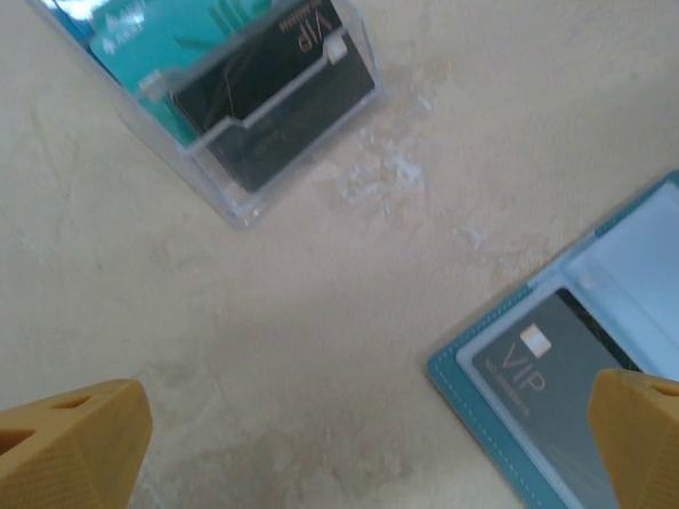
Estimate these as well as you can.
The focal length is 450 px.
Determine the left-right offset of the thin credit card at 536,372 from the fingertips. Give it in mm. No need to be exact. Answer in a sentence.
Answer: The lateral offset of the thin credit card at 536,372 from the gripper fingertips is 69 mm right.
Operator check: the teal credit card at 171,18 left or right of TCP? Answer in a sentence.
Answer: Aligning the TCP with the teal credit card at 171,18 requires a shift to the left.
Compute the distance from the fingertips to the card holder at 651,272. Give it in mm. No need to be exact. Answer in a sentence.
Answer: The gap from the gripper tips to the card holder at 651,272 is around 163 mm.
How far does the TCP still need to travel forward to reach the level of the thin credit card at 536,372? Give it in mm. No need to be exact. Answer in a sentence.
Answer: Measured along the approach axis, the fingertips are short of the thin credit card at 536,372 by 66 mm.
From this vantage point, how far off is the teal credit card at 171,18? Give it in mm. No need to be exact. Answer in a sentence.
Answer: The distance between the lens and the teal credit card at 171,18 is 190 mm.
Report the teal credit card at 171,18's offset above or below the gripper's aim line in the tool frame. Give it in mm. No need to be exact. Answer in a sentence.
Answer: To bring the jaws onto the teal credit card at 171,18 vertically in the wrist view, the gripper should travel 71 mm up.
